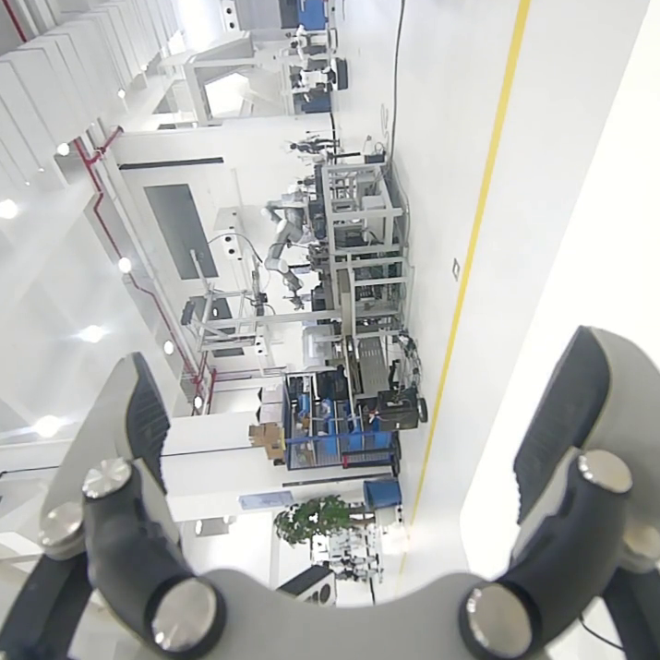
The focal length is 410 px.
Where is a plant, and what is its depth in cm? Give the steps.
Position in the image: (324, 514)
Edge pixels: (275, 531), (348, 507)
Apparent span = √((348 - 275)² + (531 - 507)²) = 77 px
Physical span ≈ 116.3 cm
Depth = focal length × physical span / apparent span = 410 × 116.3 / 77 = 619.3 cm
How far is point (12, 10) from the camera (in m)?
3.723
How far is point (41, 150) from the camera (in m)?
3.546
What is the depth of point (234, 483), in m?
5.479
